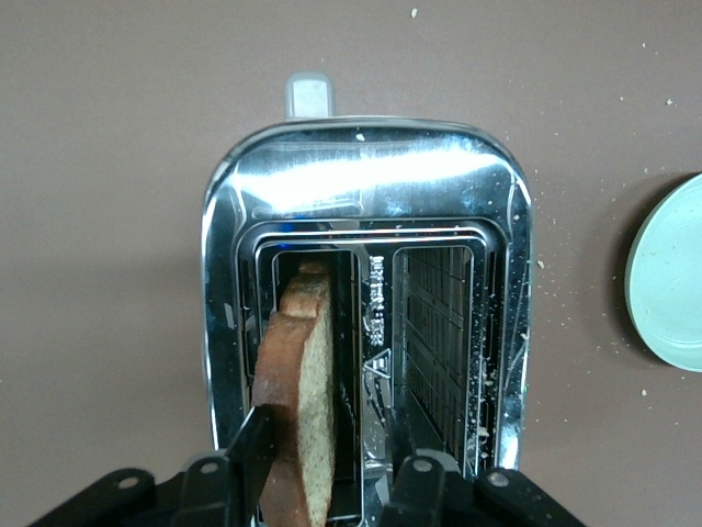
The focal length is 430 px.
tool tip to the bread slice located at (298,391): 2.6 centimetres
